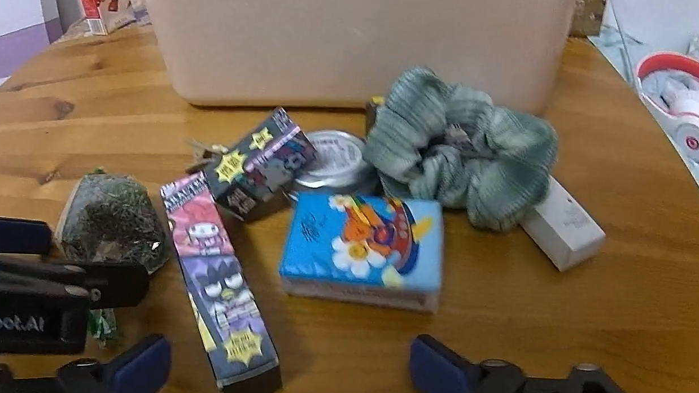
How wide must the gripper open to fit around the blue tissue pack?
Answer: About 6.4cm
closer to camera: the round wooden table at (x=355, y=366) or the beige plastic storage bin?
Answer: The round wooden table
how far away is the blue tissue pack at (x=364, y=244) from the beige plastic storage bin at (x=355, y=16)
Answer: About 13.2cm
